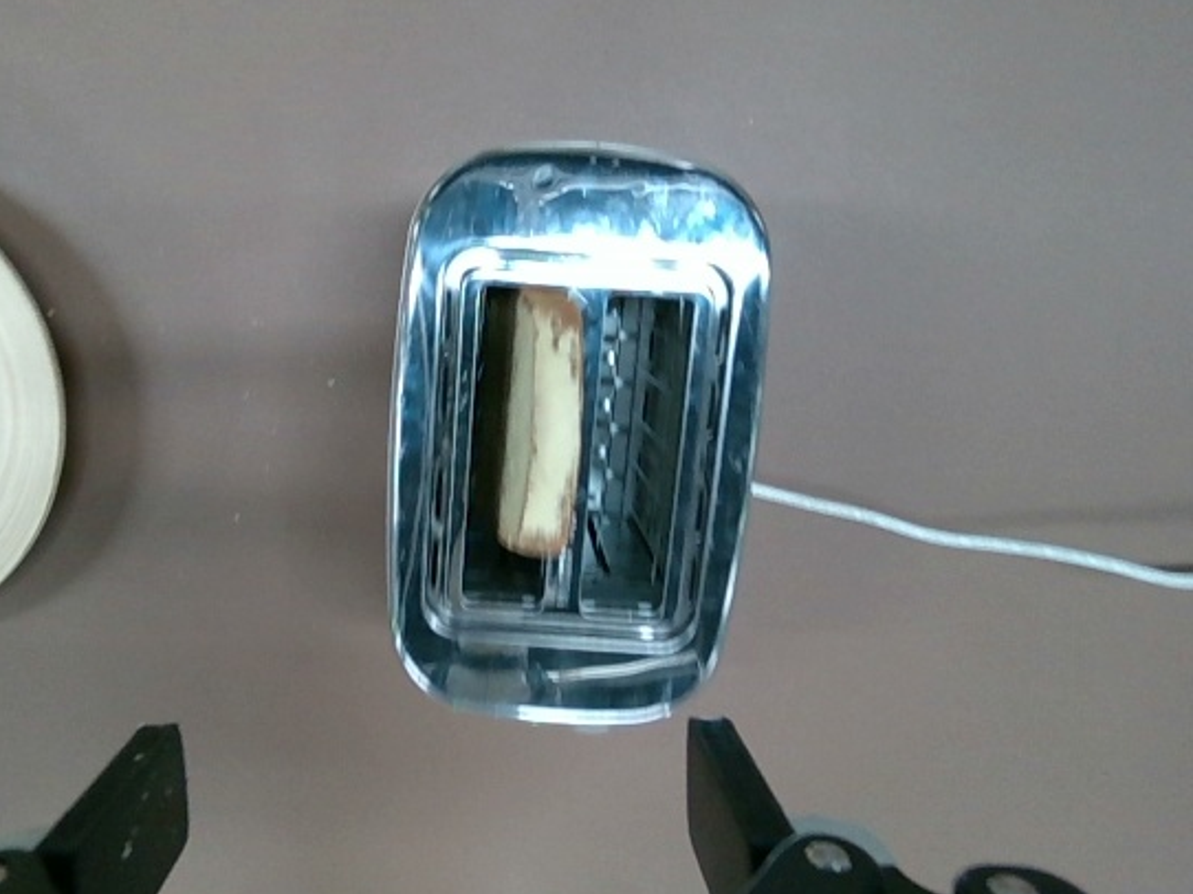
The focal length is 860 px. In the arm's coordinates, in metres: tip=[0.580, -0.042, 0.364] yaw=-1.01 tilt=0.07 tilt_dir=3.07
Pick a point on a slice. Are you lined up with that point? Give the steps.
Slice: pixel (535, 478)
Where the gripper would land: (495, 417)
Error right in the image ~ 0.022 m
Error up in the image ~ 0.006 m (measured parallel to the ground, though from here the point appears below the landing spot)
Image right, in the arm's axes = (cos(yaw), sin(yaw)) = (cos(-1.01), sin(-1.01)) = (0.532, -0.847)
Image up, in the arm's axes = (-sin(yaw), cos(yaw)) = (0.847, 0.532)
Move = error right * image right + error up * image up = 0.022 * (0.532, -0.847) + 0.006 * (0.847, 0.532) = (0.017, -0.015) m
Target = tip + move = (0.580, -0.042) + (0.017, -0.015) = (0.597, -0.057) m
Distance to move = sqrt(0.017**2 + (-0.015)**2) = 0.023 m
Lined up (within 0.02 m)? 0.023 >= 0.02, so no
